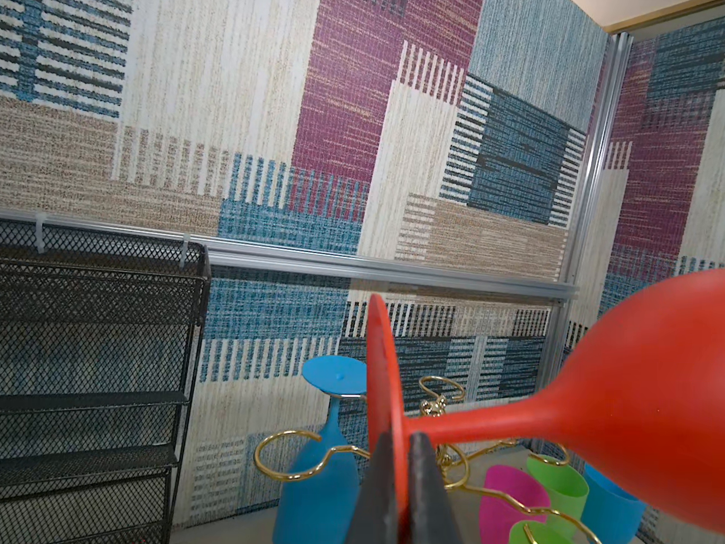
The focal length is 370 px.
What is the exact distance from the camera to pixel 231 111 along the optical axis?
0.501 metres

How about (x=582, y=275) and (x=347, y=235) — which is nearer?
(x=347, y=235)

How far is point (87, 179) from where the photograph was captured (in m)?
0.465

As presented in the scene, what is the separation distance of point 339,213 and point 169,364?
305 millimetres

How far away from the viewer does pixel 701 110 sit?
63.3 cm

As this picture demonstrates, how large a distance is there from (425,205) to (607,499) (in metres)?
0.493

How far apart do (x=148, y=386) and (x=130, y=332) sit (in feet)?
0.250

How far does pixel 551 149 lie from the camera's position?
76.3 cm

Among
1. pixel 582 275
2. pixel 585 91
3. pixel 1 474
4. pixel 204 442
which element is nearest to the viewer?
pixel 1 474

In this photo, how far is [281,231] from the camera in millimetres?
573

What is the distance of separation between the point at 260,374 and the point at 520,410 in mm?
560

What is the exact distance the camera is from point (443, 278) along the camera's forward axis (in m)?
0.659

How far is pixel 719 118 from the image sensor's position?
60.7 centimetres

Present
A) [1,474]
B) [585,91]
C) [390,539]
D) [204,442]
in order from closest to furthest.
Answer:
[390,539] → [1,474] → [204,442] → [585,91]

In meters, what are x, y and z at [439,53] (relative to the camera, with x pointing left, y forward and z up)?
(-0.129, 0.593, 0.344)

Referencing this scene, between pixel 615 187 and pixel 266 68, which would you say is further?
pixel 615 187

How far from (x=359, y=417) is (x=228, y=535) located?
0.246 m

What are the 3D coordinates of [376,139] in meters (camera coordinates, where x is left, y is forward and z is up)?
(-0.024, 0.590, 0.200)

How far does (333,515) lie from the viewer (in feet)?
1.252

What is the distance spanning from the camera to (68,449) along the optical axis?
20.47 inches

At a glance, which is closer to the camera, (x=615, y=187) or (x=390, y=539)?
(x=390, y=539)

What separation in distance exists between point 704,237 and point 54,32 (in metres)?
1.003

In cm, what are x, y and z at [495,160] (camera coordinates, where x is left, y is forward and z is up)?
(-26.4, 70.4, 20.8)
